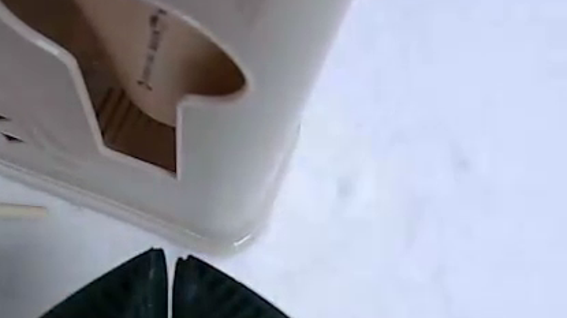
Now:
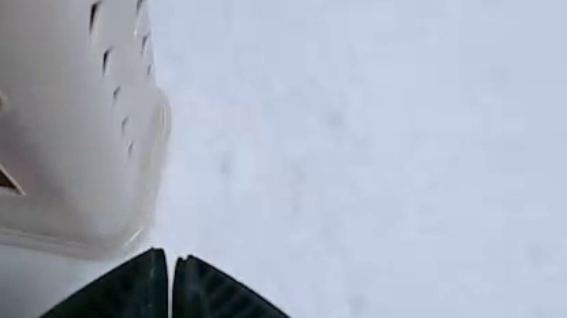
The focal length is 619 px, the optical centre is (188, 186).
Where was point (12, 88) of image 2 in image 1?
[267, 82]
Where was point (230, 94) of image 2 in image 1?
[359, 116]
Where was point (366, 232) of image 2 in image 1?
[476, 282]
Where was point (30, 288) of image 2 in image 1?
hidden
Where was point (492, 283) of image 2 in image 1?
out of view
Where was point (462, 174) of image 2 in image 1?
out of view
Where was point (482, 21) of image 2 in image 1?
out of view
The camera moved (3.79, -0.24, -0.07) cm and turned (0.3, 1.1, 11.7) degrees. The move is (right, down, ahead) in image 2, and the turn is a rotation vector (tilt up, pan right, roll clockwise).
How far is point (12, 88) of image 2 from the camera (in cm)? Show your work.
Match in image 1: (267, 82)
Lens distortion: small
Corrected for the turn = (267, 82) rotated by (-0.3, -1.1, -11.7) degrees = (233, 73)
Shift in x = 233 − 12 = 221 px
Pixels from centre = 233 − 188 = 45 px
Depth = (focal length × move right − pixels from centre × move ahead) ÷ shift = (619 × 3.79 − 45 × (-0.07)) ÷ 221 = (2346.01 − (-3.15)) ÷ 221 = 2349.16 ÷ 221 = 10.6 cm
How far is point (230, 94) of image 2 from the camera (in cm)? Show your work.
Match in image 1: (359, 116)
Lens distortion: small
Corrected for the turn = (359, 116) rotated by (-0.3, -1.1, -11.7) degrees = (329, 88)
Shift in x = 329 − 230 = 99 px
Pixels from centre = 329 − 188 = 141 px
Depth = (focal length × move right − pixels from centre × move ahead) ÷ shift = (619 × 3.79 − 141 × (-0.07)) ÷ 99 = (2346.01 − (-9.87)) ÷ 99 = 2355.88 ÷ 99 = 23.8 cm
